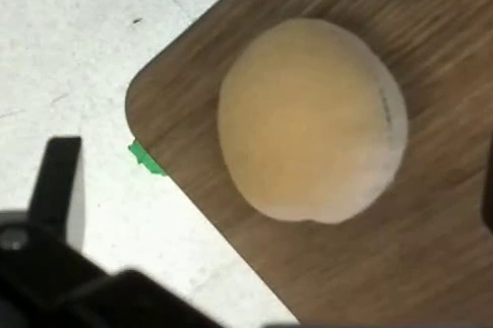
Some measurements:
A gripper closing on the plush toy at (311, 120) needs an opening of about 5 cm.
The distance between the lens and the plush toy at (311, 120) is 18 cm.
